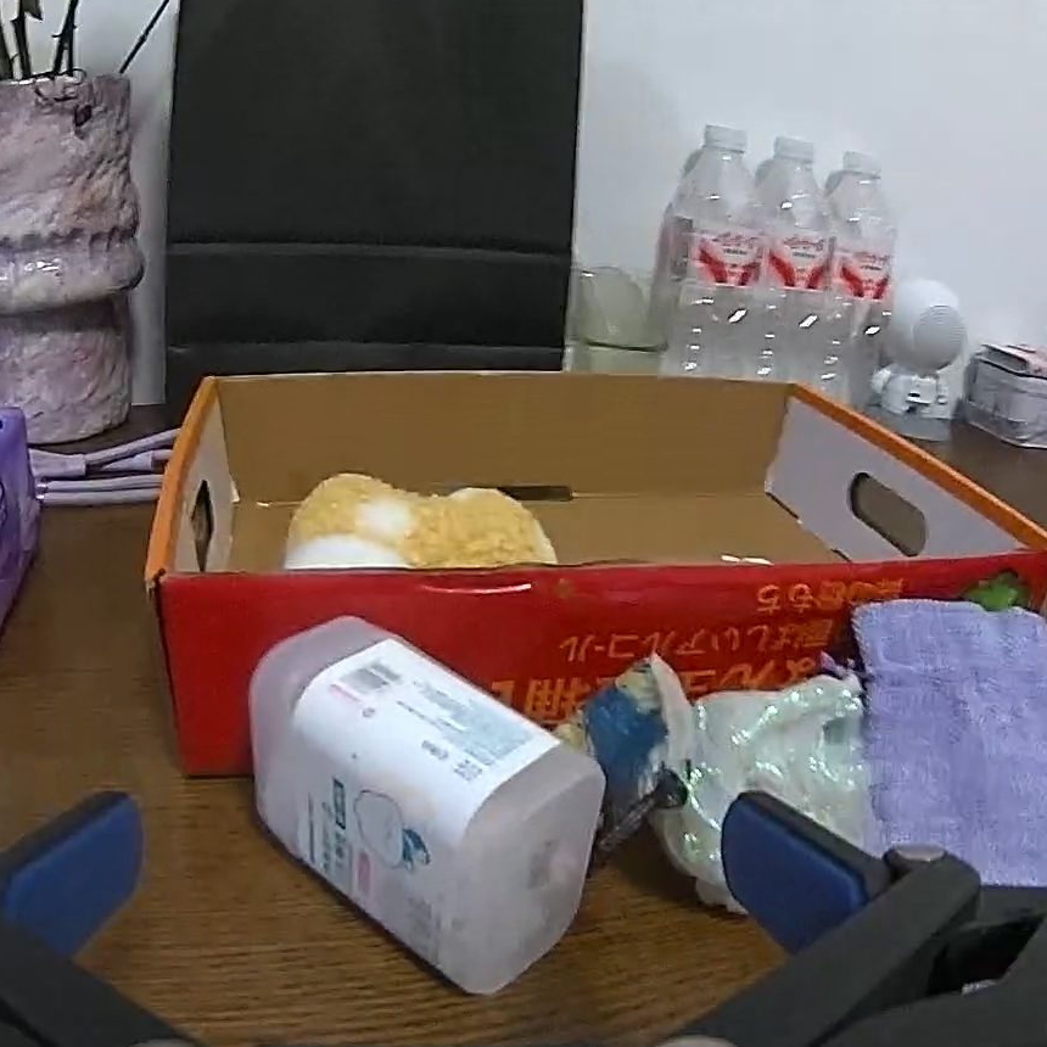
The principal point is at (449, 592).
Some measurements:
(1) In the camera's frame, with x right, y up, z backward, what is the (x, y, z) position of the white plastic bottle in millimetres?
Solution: (0, -46, -189)
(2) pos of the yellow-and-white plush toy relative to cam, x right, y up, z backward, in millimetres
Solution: (-5, 19, -330)
